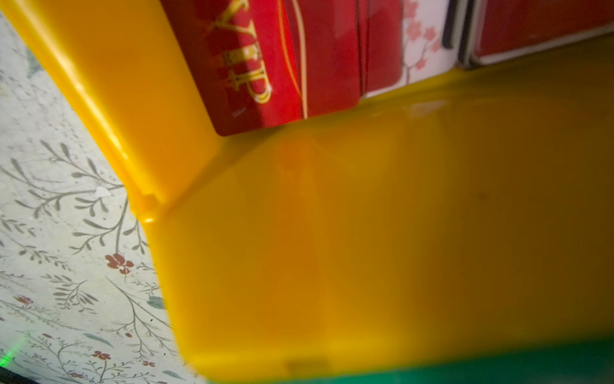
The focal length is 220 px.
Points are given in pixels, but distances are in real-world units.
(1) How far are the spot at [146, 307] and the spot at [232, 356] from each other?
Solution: The distance is about 182 mm.
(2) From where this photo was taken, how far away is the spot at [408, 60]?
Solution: Its depth is about 71 mm.
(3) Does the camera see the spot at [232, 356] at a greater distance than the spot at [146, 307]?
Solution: No.
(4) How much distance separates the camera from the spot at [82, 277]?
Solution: Maybe 152 mm.
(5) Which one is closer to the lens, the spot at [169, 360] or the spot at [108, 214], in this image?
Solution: The spot at [108, 214], it seems.
